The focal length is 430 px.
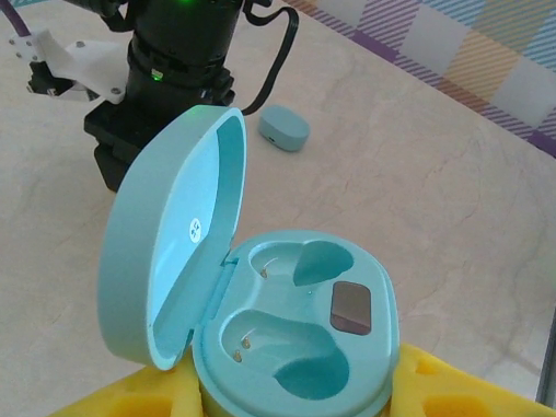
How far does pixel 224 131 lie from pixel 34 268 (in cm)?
28.9

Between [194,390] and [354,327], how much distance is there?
1.27 inches

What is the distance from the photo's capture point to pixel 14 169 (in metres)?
0.381

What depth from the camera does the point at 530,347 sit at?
38.2 centimetres

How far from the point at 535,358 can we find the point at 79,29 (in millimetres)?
624

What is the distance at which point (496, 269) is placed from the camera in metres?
0.436

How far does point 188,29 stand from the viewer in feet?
0.770

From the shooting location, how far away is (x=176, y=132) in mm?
77

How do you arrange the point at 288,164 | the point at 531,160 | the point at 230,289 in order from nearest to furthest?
the point at 230,289 < the point at 288,164 < the point at 531,160

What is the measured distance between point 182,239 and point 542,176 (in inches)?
24.19

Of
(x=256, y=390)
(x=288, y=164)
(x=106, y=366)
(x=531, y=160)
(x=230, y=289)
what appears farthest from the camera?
(x=531, y=160)

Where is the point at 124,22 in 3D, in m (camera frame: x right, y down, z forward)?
(-0.089, -0.108, 0.253)

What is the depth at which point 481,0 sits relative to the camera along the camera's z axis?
2.082 feet

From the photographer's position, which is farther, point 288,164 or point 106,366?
point 288,164

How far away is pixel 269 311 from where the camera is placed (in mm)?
87

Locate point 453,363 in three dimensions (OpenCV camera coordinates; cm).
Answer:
(14.8, 13.1, 35.3)

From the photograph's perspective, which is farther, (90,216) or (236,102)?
(236,102)

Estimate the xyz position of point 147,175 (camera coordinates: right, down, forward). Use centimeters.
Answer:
(-2.0, -0.5, 6.7)

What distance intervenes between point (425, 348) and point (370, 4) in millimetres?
600

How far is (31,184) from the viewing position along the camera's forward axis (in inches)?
14.77

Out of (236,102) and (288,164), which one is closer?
(288,164)

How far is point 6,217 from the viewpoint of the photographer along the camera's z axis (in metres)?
0.349

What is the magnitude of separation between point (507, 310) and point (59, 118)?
47.8 cm
